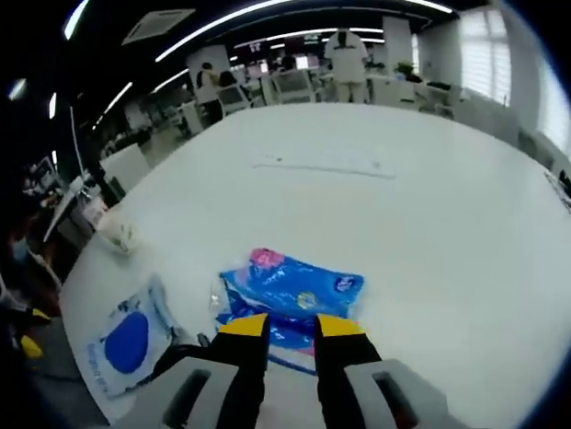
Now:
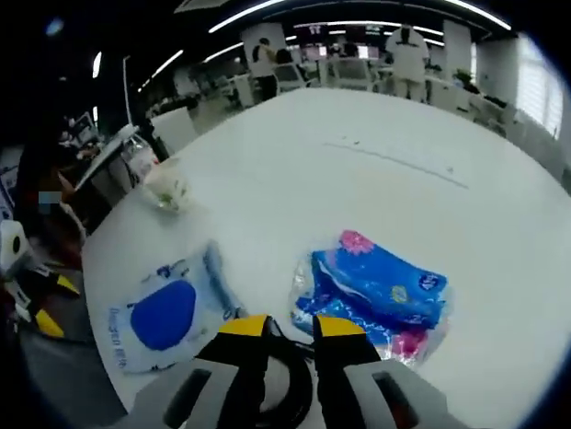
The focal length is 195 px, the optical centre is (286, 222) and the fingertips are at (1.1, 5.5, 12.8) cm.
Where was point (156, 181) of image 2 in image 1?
[107, 227]
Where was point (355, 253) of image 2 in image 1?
[266, 268]
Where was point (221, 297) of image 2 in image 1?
[162, 322]
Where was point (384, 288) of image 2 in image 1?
[292, 297]
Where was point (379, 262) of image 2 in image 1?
[289, 273]
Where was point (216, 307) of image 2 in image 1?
[161, 331]
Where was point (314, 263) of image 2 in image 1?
[225, 283]
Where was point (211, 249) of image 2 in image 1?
[154, 282]
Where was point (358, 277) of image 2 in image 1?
[265, 290]
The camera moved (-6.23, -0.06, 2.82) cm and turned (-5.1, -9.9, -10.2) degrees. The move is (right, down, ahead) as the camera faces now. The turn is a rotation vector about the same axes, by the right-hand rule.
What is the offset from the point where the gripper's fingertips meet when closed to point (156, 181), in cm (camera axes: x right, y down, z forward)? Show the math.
Same point in image 1: (107, 227)
Lens distortion: too large to triangulate
Depth ≈ 23.9 cm
Right of the camera ≈ -19.2 cm
Down from the camera ≈ -6.1 cm
From the fingertips = (right, down, depth) - fingertips = (-19.2, -6.1, 23.9) - (1.1, 5.5, 12.8) = (-20.3, -11.6, 11.1) cm
Between the fingers? no
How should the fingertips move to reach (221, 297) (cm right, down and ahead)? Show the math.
Same point in image 1: (162, 322)
Lens distortion: too large to triangulate
Depth ≈ 16.8 cm
Right of the camera ≈ -6.1 cm
Down from the camera ≈ 7.1 cm
From the fingertips = (right, down, depth) - fingertips = (-6.1, 7.1, 16.8) - (1.1, 5.5, 12.8) = (-7.2, 1.6, 4.0) cm
Between the fingers? no
